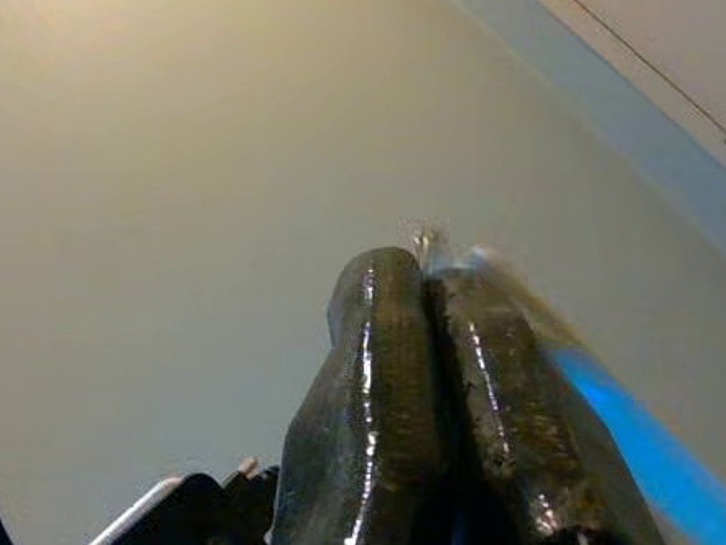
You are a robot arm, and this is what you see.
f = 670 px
Find the depth of the point at [456, 155]. Roughly is fine. Answer in a sentence.
From where the picture was taken, the point at [456, 155] is about 86 centimetres away.

Give me the depth of the point at [283, 41]. Roughly is fine. Answer in a sentence.
From the lens, the point at [283, 41] is about 86 centimetres away.

Please tell me the depth of the point at [516, 308] as seen from the camera. Roughly is fine. Answer in a sentence.
The point at [516, 308] lies at roughly 8 centimetres from the camera.

Could you tell me how far apart the point at [147, 507] and the point at [504, 81] really are? Roughly is fine. Answer in a sentence.
The distance separating the point at [147, 507] and the point at [504, 81] is roughly 82 centimetres.

Okay, the point at [618, 158] versus the point at [366, 423]: which one's closer to the camera? Answer in a sentence.
Between the point at [618, 158] and the point at [366, 423], the one more in the foreground is the point at [366, 423].

what is distance of the point at [504, 81] to the camera
Roughly is fine. Answer in a sentence.
Looking through the camera, the point at [504, 81] is about 89 centimetres away.

If I'm looking through this camera, how far away is the point at [147, 507]? Roughly is fine. Answer in a sentence.
The z-distance from the camera to the point at [147, 507] is 18 centimetres.

